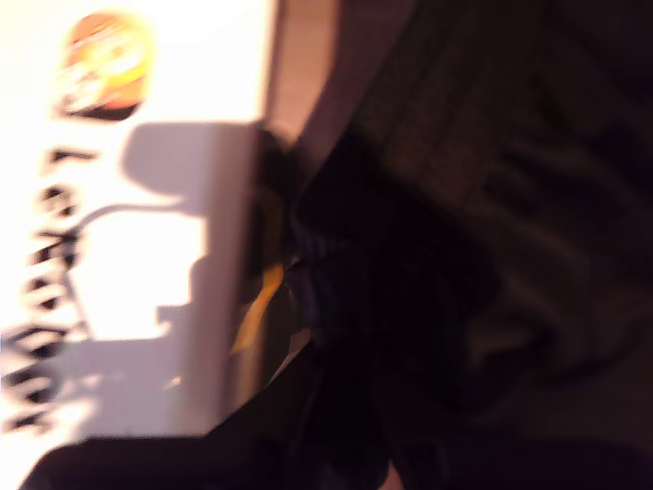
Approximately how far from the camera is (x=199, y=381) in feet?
0.611

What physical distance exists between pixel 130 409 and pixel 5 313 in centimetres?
6.0

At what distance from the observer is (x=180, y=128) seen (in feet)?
0.613

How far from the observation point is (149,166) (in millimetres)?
185

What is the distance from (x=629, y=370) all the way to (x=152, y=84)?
0.759 ft

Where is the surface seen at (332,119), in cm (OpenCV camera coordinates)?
(0.0, -5.3, 19.5)

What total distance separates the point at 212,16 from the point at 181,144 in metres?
0.055

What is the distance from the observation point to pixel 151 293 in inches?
7.24

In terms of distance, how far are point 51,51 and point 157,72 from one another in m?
0.043

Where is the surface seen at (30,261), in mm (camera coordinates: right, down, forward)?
(-117, 7, 181)

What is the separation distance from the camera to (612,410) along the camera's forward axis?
0.642 ft

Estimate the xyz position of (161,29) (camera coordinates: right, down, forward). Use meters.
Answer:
(-0.069, -0.088, 0.189)

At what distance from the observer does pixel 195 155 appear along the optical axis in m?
0.187

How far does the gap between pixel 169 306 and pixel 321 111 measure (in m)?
0.101

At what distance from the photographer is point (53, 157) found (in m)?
0.183

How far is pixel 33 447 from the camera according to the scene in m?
0.176

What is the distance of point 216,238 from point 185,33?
0.277 feet

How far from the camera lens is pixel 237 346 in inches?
7.46
